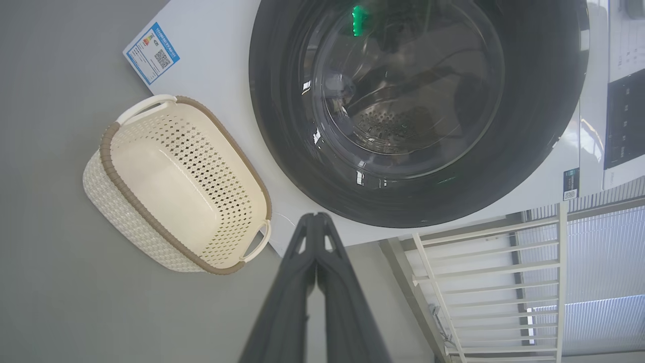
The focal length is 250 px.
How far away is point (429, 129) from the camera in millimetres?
423

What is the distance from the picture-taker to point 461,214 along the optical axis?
0.42 meters

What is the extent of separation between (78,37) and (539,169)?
0.83m

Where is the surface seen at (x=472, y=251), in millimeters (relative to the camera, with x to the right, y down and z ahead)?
(930, 470, 1519)

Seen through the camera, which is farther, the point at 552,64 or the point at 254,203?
the point at 254,203

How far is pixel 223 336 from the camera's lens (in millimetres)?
491

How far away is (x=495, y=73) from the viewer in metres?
0.34

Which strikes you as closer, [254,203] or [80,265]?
[80,265]

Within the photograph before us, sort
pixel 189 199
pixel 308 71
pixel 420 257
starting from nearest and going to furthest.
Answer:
1. pixel 308 71
2. pixel 189 199
3. pixel 420 257

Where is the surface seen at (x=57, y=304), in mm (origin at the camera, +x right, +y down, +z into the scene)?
(-348, 169, 301)

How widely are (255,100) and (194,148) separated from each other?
0.19m

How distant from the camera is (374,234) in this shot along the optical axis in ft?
1.83

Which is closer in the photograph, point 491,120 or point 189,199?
point 491,120

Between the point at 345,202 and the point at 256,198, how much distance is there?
200 millimetres

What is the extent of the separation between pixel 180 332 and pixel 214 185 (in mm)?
283

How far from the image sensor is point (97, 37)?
44.4cm

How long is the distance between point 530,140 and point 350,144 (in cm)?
27.6

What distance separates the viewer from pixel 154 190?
1.542 feet

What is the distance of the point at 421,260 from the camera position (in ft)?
5.49

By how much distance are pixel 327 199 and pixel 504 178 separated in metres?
0.29

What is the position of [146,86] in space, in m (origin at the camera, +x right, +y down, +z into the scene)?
(-0.374, -0.188, 0.510)

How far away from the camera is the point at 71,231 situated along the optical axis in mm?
339

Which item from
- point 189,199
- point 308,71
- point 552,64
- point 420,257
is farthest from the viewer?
point 420,257
